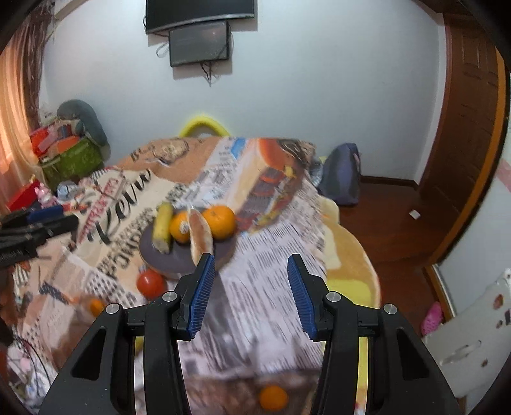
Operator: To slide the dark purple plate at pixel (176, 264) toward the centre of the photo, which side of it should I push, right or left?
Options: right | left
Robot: left
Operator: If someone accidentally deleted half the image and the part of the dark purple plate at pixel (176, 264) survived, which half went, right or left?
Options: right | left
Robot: right
